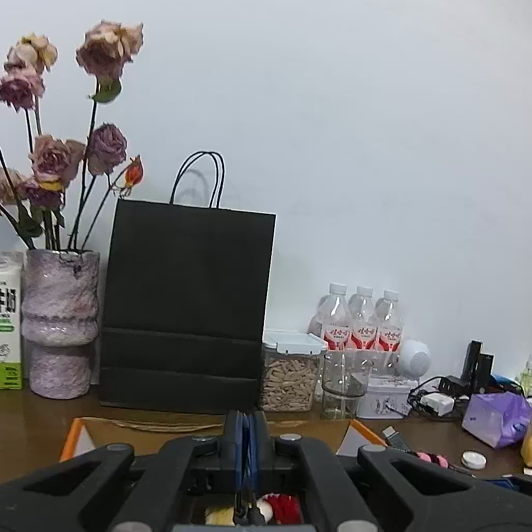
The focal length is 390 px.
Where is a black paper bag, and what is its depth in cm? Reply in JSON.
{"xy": [187, 278], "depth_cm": 59.7}
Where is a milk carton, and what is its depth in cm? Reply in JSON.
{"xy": [3, 266], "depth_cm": 55.4}
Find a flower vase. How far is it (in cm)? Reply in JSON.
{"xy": [61, 306], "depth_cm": 55.0}
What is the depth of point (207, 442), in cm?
10.2
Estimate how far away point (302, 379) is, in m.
0.661
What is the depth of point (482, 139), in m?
0.768
